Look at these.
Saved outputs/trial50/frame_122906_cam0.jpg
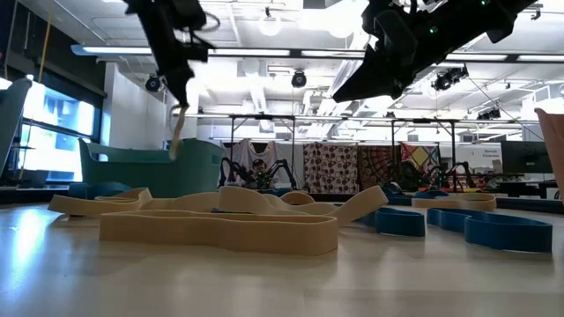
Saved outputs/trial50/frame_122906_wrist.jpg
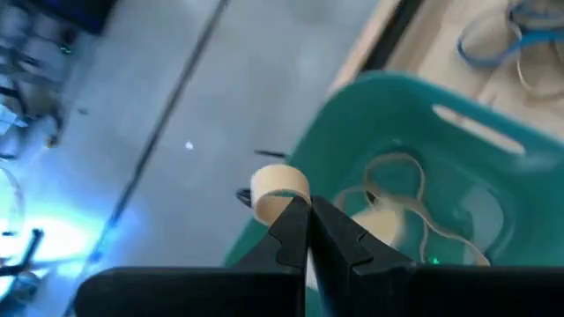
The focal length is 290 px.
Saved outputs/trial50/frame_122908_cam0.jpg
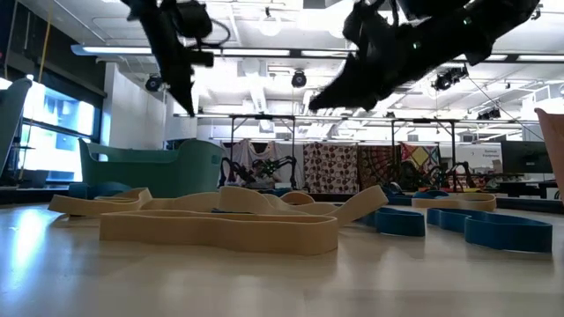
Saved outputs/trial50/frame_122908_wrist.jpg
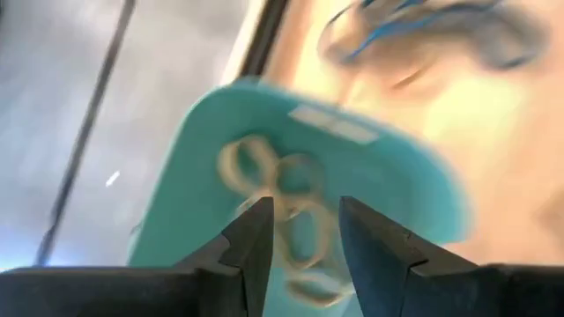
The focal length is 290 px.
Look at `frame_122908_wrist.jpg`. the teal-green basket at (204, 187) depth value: 0.25 m
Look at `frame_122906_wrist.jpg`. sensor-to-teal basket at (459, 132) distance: 0.21 m
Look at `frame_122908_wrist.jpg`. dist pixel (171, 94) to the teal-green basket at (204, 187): 1.33 m
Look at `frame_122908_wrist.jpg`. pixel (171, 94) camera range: 1.43 m
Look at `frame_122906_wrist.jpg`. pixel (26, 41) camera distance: 2.28 m
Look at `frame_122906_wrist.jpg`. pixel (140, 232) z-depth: 1.76 m
